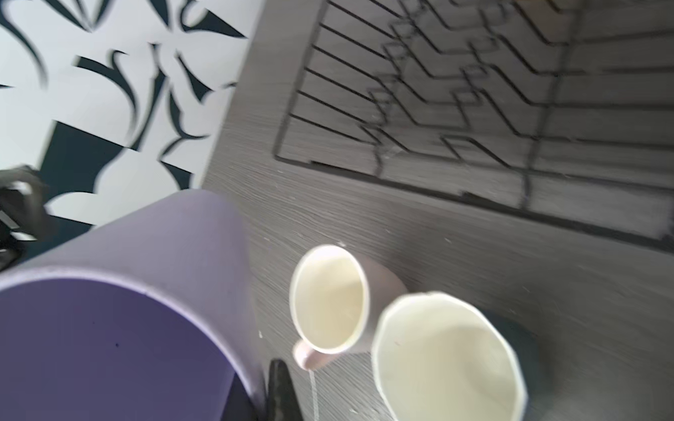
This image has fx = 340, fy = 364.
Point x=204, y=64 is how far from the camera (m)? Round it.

0.69

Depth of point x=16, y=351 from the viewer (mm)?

88

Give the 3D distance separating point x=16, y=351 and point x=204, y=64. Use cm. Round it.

73

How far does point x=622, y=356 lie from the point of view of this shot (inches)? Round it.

11

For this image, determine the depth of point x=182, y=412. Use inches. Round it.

5

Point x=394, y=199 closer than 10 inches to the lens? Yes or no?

No

